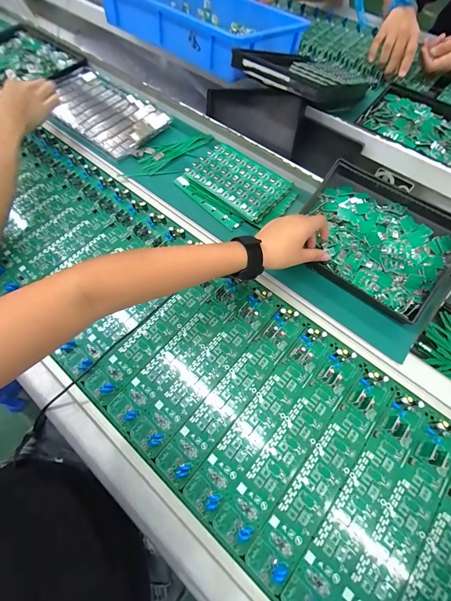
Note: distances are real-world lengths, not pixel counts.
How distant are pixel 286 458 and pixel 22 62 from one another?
1.036 metres

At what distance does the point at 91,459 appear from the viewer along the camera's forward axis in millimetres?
351

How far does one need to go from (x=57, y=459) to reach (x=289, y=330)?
414mm

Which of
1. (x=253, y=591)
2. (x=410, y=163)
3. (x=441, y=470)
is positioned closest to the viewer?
(x=253, y=591)

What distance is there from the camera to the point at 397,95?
0.597 meters

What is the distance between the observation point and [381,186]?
16.93 inches

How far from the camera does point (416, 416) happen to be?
37.3 centimetres

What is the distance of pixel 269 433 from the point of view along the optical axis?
37.0 cm

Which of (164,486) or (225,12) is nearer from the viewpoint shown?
(164,486)

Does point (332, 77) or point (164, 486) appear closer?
point (164, 486)

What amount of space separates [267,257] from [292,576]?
14.09 inches

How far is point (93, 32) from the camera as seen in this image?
868 mm

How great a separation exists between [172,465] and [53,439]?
0.256 meters

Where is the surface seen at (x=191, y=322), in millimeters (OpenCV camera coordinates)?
(-52, 33, 429)

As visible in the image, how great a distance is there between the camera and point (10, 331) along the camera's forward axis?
0.240 m

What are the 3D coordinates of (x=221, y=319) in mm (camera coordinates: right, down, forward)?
(-6, 29, 430)

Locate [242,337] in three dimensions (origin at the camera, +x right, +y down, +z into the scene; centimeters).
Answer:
(2.6, 5.4, 42.0)

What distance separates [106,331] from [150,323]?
0.067 m

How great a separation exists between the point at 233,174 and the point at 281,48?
13.95 inches

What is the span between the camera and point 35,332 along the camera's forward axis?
25.3 cm

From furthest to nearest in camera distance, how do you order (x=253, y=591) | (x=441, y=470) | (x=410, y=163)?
(x=410, y=163) > (x=441, y=470) > (x=253, y=591)

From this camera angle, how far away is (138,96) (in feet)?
2.033

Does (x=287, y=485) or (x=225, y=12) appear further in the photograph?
(x=225, y=12)
